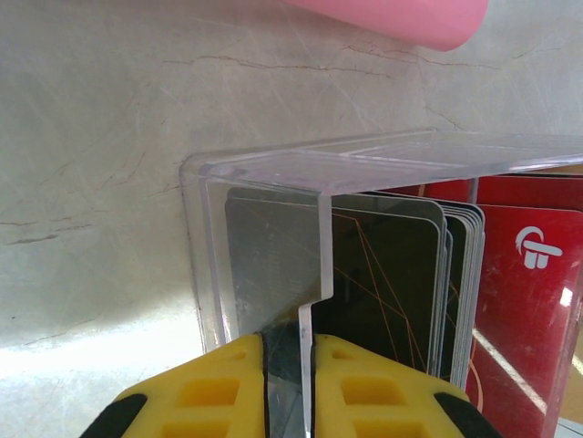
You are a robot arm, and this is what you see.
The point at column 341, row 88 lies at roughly 11.3 cm from the camera.
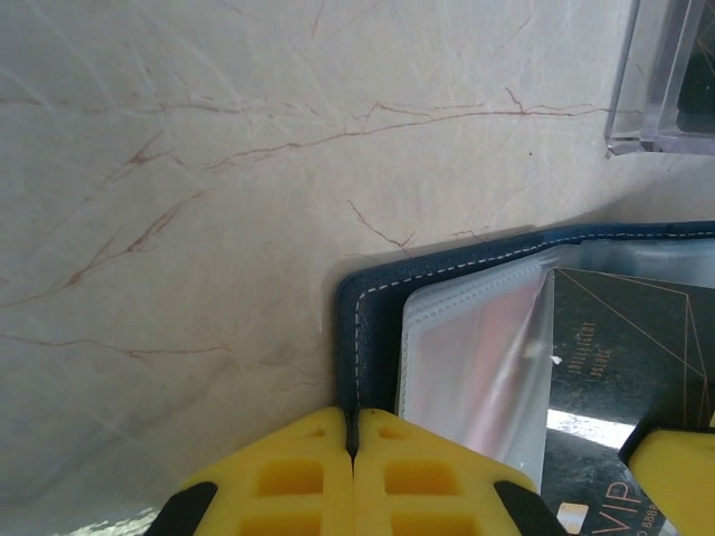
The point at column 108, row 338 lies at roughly 6.4 cm from the camera.
